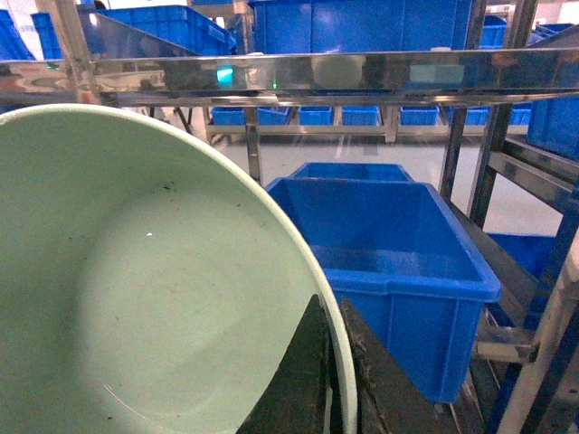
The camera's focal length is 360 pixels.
1. Does pixel [257, 268] sit beyond the 8.1 in mark from the camera? (Y/N)
N
2. camera to pixel [317, 18] distance pls
Use inches. Digits only.
30.0
3. Compute the norm of the vector from pixel [564, 186] to pixel [257, 268]. Use inches. Digits only.
31.4
4. Which of pixel [536, 124] and pixel [515, 179] is at the front, depth-wise?
pixel [515, 179]
5. Under 40 in from the camera, pixel [428, 25]? (Y/N)
Y
6. What depth does the camera see pixel [564, 186] at? Use inches. Digits only.
27.4
